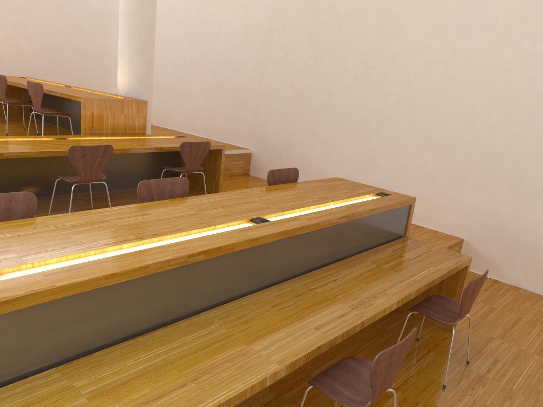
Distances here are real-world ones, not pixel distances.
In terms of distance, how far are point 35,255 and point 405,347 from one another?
1572mm

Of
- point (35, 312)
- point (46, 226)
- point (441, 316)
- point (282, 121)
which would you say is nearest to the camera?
point (35, 312)

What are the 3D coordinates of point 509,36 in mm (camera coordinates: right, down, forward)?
(2231, -1566, 4401)

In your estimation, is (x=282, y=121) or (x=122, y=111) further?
(x=282, y=121)

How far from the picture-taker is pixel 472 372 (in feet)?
10.0

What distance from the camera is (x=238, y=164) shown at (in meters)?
6.64

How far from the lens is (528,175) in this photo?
4.43 meters

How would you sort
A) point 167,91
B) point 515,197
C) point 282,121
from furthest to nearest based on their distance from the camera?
point 167,91, point 282,121, point 515,197

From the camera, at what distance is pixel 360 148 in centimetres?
559

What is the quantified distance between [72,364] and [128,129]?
12.8ft

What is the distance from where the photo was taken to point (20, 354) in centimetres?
159

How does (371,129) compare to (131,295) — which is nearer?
(131,295)

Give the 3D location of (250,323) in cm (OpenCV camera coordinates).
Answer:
(-10, 54, 214)

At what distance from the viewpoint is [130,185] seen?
5364 millimetres

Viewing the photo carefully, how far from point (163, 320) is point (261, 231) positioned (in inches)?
27.0

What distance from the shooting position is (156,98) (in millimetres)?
8135

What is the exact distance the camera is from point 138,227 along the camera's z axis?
2.30 m

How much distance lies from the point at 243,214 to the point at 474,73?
321cm

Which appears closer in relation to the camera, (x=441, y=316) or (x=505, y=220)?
(x=441, y=316)

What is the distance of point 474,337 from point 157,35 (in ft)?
22.3

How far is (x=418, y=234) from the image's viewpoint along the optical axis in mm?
4866

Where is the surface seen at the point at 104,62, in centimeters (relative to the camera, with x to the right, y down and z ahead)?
(-307, -258, 862)

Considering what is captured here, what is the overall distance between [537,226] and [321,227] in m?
2.77
